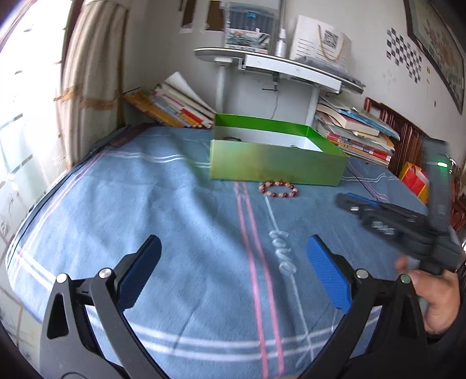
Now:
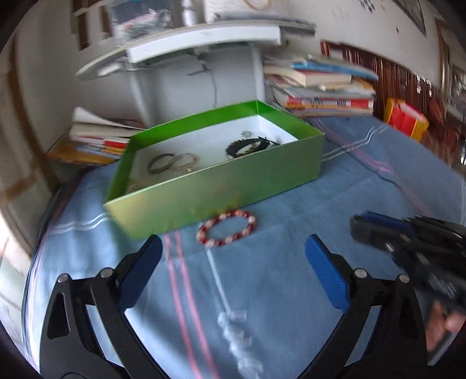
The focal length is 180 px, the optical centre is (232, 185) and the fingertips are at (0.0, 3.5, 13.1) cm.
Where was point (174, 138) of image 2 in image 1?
[242, 128]
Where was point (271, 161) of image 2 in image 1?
[313, 160]
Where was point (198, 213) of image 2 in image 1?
[260, 177]
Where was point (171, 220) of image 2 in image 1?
[241, 173]
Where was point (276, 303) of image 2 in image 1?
[306, 235]
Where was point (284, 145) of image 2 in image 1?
[325, 153]
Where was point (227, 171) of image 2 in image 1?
[285, 154]
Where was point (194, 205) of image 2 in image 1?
[258, 170]
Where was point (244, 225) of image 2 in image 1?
[290, 191]
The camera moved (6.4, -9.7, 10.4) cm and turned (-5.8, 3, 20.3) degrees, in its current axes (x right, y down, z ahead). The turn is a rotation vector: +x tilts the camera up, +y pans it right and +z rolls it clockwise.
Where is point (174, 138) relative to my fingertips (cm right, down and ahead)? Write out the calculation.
In image 1: (242, 128)
Lens distortion: too large to triangulate
Depth by eye ≈ 33.6 cm
Right of the camera ≈ -11.8 cm
Down from the camera ≈ -9.4 cm
Offset = (right, down, depth) - fingertips = (-11.8, -9.4, 33.6) - (0.0, 3.5, 13.1) = (-11.8, -12.9, 20.5) cm
Is that point where the fingertips would close? no
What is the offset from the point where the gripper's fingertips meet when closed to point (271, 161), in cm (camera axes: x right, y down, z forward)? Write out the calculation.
In image 1: (313, 160)
Lens distortion: too large to triangulate
Depth by eye ≈ 19.5 cm
Right of the camera = (x - centre x) · depth / focal length = (271 - 232) · 19.5 / 180 = 4.2 cm
Down from the camera = (y - centre y) · depth / focal length = (161 - 185) · 19.5 / 180 = -2.6 cm
Offset = (right, down, depth) - fingertips = (4.2, -2.6, 19.5) - (0.0, 3.5, 13.1) = (4.2, -6.1, 6.4) cm
Is that point where the fingertips would close? no
